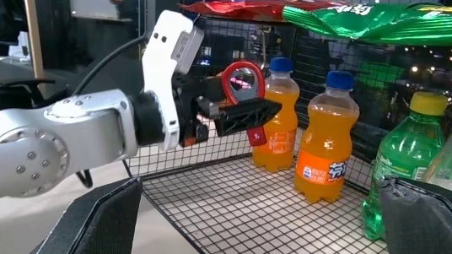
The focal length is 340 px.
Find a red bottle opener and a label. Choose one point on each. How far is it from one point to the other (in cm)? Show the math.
Red bottle opener: pixel (248, 89), depth: about 34.7 cm
Label: pixel (319, 170), depth: about 37.5 cm
Offset across the image: about 11.8 cm
Depth offset = 37.5 - 34.7 = 2.8 cm
Straight-line distance = sqrt(offset across the image^2 + depth offset^2) = sqrt(11.8^2 + 2.8^2) = 12.1 cm
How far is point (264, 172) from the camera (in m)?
0.477
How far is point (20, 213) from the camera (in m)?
0.329
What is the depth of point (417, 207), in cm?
8.1
